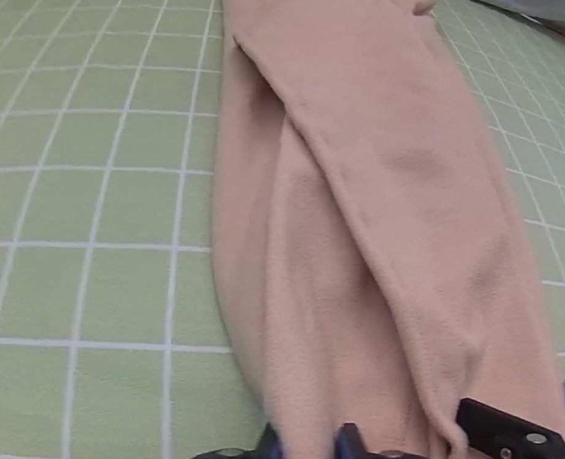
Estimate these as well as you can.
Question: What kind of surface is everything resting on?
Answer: A green cloth with white grid lines

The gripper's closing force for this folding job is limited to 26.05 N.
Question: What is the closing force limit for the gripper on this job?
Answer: The closing force limit is 26.05 N.

Question: Need to know if the spot at 307,329 is further from the camera than the peach garment at 375,199. True or false?
Answer: False.

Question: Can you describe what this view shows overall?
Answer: A soft, peach-coloured piece of fabric lies loosely folded on a green cloth with a white grid pattern. Dark gripper parts show along the bottom edge, with a black piece at the lower right. A bit of something grey is visible in the top right corner.

Question: What's the z-distance of the spot at 345,328 from the camera?
Answer: 16.4cm.

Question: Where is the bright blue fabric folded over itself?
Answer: The folded fabric is pinkish peach, not blue.

